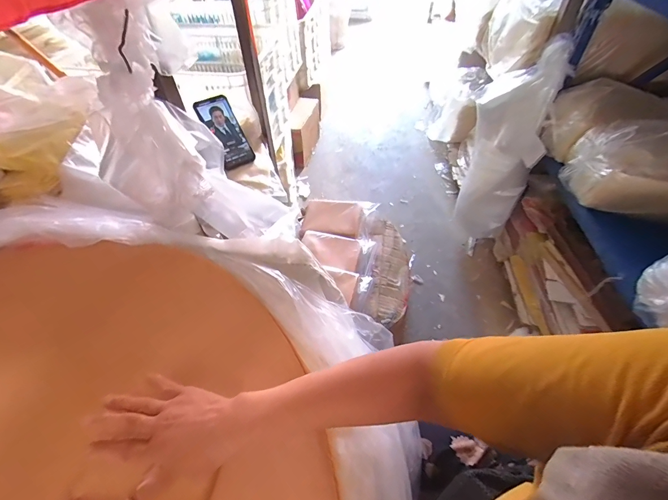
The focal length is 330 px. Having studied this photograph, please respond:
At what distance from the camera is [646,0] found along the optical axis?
0.624m

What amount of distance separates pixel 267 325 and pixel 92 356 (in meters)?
0.263

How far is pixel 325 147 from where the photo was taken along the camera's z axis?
185.0 centimetres

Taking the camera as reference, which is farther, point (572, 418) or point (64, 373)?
point (64, 373)

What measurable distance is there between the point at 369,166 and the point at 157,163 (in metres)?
1.481

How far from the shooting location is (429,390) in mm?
303

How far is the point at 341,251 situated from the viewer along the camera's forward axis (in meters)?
1.031

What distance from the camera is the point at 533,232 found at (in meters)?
1.105

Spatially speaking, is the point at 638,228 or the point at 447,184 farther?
the point at 447,184

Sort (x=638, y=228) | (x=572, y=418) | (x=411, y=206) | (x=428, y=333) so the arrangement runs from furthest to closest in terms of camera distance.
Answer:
(x=411, y=206), (x=428, y=333), (x=638, y=228), (x=572, y=418)

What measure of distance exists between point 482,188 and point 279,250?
0.883 meters

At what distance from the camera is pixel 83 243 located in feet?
1.792

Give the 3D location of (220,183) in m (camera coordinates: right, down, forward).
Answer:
(-0.161, -0.094, 0.463)

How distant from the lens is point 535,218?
3.602 ft

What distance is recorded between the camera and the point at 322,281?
54.1cm

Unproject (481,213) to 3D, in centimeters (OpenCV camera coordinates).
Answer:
(54.2, -13.6, 120.7)

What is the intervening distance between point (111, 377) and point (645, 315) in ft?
2.960

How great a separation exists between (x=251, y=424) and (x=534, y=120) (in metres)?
1.054

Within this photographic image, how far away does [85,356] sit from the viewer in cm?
49.1

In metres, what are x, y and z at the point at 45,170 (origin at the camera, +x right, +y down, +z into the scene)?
(-0.539, -0.149, 0.612)

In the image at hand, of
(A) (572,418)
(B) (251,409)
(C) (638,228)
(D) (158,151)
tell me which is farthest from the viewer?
(C) (638,228)

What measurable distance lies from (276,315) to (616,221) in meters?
0.815
